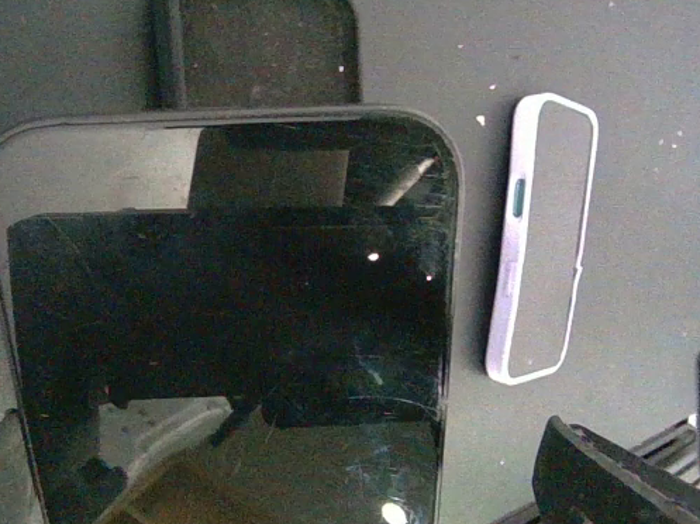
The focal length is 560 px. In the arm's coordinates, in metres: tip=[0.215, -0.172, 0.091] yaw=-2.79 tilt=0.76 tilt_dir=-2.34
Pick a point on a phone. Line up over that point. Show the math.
Phone: at (554, 130)
Going straight down, the gripper lands at: (284, 454)
Error right in the image ≈ 0.236 m
Error up in the image ≈ 0.074 m
Image right, in the arm's axes = (cos(yaw), sin(yaw)) = (cos(-2.79), sin(-2.79)) = (-0.939, -0.344)
Image up, in the arm's axes = (-sin(yaw), cos(yaw)) = (0.344, -0.939)
Move = error right * image right + error up * image up = 0.236 * (-0.939, -0.344) + 0.074 * (0.344, -0.939) = (-0.196, -0.151) m
Goal = tip + move = (0.215, -0.172) + (-0.196, -0.151) = (0.019, -0.323) m
Distance to move = sqrt((-0.196)^2 + (-0.151)^2) = 0.247 m
Lined up already (within 0.02 m)? 0.247 >= 0.02, so no
